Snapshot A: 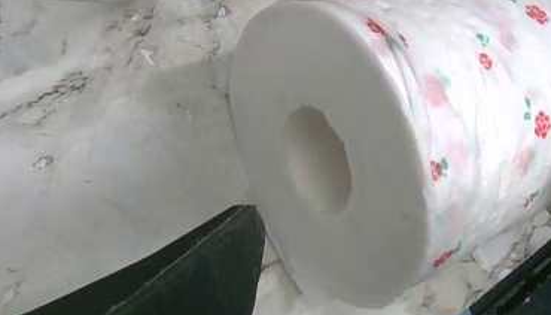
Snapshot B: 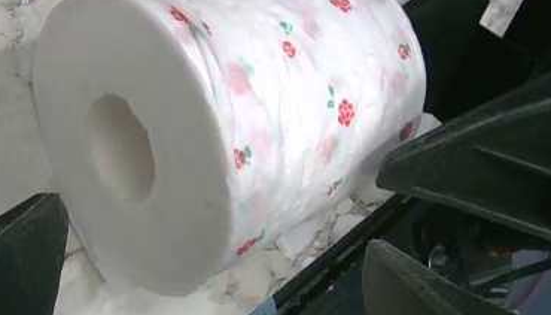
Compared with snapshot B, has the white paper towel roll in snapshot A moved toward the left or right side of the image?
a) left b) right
b

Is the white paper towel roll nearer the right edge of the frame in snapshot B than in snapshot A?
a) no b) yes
a

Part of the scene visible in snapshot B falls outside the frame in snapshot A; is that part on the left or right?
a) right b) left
a

